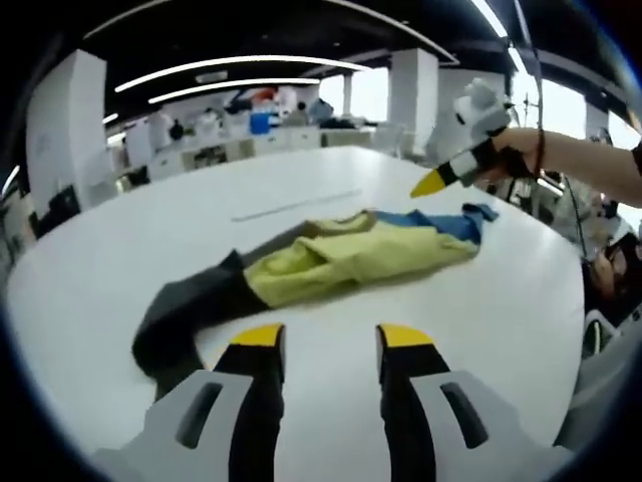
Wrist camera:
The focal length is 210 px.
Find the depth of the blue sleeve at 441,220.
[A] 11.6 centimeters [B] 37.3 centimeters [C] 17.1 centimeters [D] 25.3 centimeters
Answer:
B
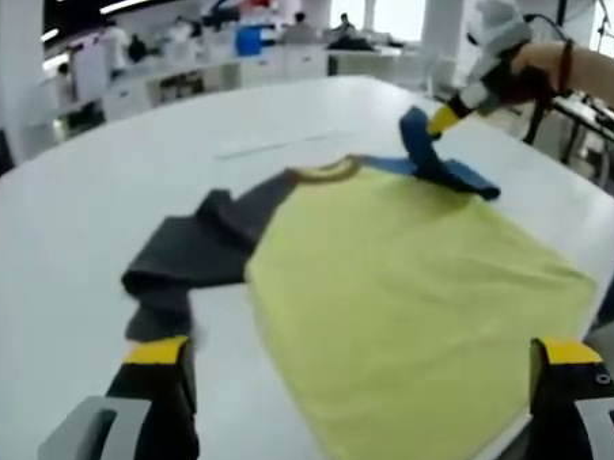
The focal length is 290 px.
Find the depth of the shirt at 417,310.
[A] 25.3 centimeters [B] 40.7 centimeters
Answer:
A
